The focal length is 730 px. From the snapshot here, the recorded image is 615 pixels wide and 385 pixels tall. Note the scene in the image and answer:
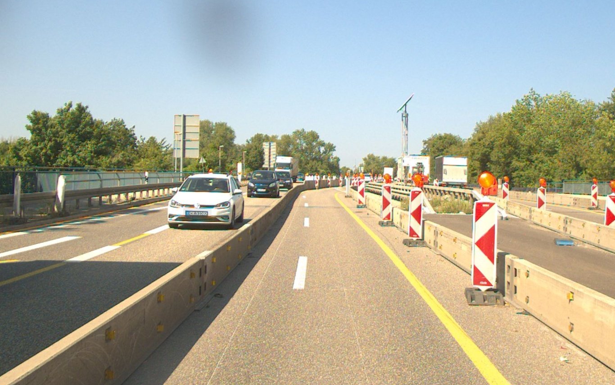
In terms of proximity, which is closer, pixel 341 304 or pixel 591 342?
pixel 591 342

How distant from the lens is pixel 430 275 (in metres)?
11.1

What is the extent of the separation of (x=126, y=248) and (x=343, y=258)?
4.44 metres

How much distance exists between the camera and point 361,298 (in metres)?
8.97

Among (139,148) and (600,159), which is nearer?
(600,159)

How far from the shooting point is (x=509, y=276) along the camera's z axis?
9.20 metres

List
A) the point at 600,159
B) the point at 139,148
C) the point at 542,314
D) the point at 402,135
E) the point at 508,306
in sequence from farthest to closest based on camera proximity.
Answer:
the point at 139,148
the point at 600,159
the point at 402,135
the point at 508,306
the point at 542,314

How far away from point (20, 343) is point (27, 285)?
3.54 m

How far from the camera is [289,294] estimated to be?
929 centimetres

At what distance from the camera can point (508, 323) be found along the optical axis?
7.46 meters

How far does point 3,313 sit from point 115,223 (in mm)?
13701

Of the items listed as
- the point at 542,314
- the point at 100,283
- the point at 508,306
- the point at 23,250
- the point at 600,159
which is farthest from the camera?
the point at 600,159

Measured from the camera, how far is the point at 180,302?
725cm

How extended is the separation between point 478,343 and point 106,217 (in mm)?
18741

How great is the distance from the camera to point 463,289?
9.68m

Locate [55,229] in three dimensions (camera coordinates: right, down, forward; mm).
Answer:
(-6412, 883, 19043)

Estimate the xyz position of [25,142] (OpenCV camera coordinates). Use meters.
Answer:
(-21.79, -3.71, 57.81)

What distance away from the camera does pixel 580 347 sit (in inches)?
252

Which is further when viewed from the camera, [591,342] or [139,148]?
[139,148]

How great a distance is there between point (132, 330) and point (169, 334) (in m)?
1.23

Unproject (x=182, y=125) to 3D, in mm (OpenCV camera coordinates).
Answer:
(-11886, -6133, 70119)

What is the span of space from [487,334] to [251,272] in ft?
16.9

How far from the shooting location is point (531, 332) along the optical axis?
7.01 meters
